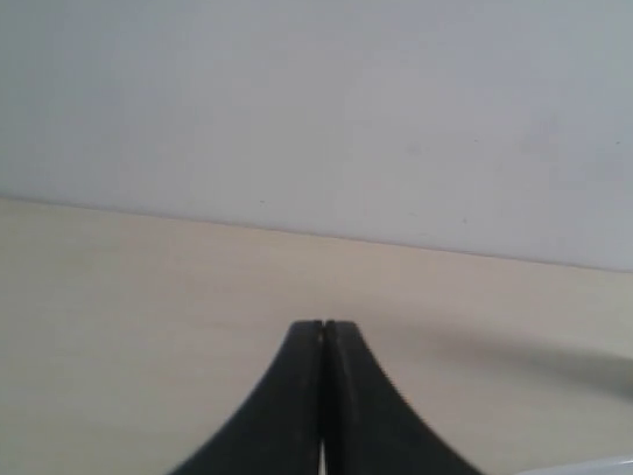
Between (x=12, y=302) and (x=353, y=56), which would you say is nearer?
(x=12, y=302)

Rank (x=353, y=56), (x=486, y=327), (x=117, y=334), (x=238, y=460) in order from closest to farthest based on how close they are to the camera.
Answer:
(x=238, y=460), (x=117, y=334), (x=486, y=327), (x=353, y=56)

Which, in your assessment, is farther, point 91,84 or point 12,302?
point 91,84

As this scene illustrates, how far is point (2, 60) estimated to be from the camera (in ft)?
2.042

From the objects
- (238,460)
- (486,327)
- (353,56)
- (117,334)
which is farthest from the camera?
(353,56)

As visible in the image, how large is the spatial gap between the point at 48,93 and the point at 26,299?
248mm

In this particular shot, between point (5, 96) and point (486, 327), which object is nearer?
point (486, 327)

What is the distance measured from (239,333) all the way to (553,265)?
432mm

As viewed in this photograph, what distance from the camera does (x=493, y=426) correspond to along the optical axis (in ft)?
1.467

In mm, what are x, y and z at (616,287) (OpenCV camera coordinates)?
(362, 60, 699)

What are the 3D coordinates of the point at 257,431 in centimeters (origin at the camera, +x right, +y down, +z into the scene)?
(-0.8, 2.6, 7.8)

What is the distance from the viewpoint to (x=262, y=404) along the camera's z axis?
85 mm

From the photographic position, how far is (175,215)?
70.5 cm

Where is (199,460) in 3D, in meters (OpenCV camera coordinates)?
(-0.014, 0.027, 0.071)

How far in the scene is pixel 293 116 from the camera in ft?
2.137

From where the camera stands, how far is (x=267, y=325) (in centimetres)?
53.0

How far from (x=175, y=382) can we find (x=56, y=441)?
9.0cm

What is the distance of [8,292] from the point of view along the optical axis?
526 millimetres

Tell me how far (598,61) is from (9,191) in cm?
69.4

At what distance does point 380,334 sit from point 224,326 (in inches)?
5.68

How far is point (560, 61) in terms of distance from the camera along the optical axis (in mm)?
631

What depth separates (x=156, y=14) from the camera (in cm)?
60.2

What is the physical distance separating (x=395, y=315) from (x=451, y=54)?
29.2 centimetres
